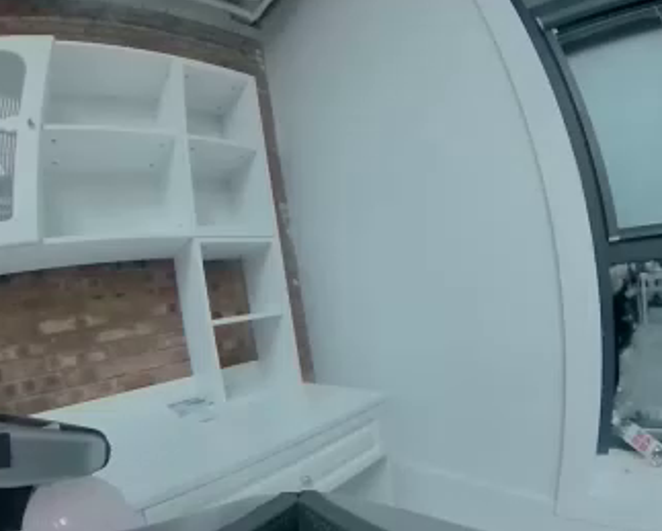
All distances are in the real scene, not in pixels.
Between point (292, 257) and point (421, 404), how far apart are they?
858mm

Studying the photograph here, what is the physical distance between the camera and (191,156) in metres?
0.99

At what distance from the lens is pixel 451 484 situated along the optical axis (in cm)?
87.9

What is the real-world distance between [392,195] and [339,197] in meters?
0.25

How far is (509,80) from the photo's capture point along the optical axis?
80.0cm

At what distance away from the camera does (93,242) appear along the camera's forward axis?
701 mm

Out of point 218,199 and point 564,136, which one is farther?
point 218,199

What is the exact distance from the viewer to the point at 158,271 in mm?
1014

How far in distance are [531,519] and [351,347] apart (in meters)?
0.91

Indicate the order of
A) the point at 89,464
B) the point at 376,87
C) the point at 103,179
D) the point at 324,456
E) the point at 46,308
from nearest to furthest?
the point at 89,464
the point at 324,456
the point at 46,308
the point at 103,179
the point at 376,87

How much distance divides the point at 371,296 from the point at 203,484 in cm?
88.4

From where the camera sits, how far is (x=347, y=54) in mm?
1214

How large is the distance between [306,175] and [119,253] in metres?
0.85

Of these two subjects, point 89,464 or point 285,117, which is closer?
point 89,464

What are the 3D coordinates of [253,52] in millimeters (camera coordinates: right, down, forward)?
(-399, -1175, 1563)

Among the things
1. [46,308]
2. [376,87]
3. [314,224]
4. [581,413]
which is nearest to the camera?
[581,413]

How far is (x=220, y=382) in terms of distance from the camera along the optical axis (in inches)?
31.77

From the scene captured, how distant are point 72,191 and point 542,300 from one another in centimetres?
141.9

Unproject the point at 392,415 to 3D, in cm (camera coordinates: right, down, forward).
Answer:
(24.5, 56.8, 108.7)

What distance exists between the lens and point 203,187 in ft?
3.74

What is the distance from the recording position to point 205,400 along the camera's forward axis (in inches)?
33.96

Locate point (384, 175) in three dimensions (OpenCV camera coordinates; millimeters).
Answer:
(189, -324, 1117)

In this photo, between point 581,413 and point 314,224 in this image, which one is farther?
point 314,224
